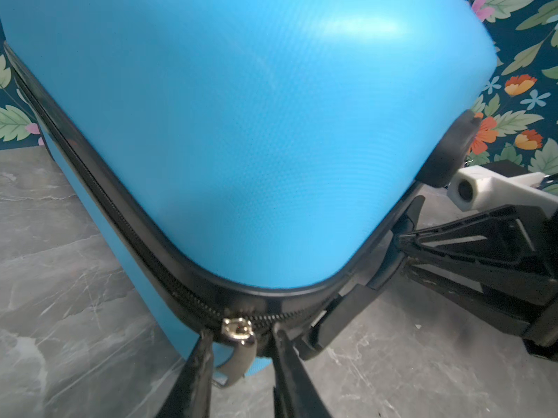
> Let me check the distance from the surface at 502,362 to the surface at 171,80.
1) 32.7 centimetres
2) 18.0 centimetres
1
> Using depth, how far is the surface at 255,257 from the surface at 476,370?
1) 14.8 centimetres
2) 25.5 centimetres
2
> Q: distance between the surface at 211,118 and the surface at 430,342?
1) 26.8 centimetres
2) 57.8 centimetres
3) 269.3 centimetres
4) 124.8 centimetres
1
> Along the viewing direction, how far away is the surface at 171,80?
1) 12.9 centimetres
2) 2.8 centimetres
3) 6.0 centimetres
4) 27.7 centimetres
3
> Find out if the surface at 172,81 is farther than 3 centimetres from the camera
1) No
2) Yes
2
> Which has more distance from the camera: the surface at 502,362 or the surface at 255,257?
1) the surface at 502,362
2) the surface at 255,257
1
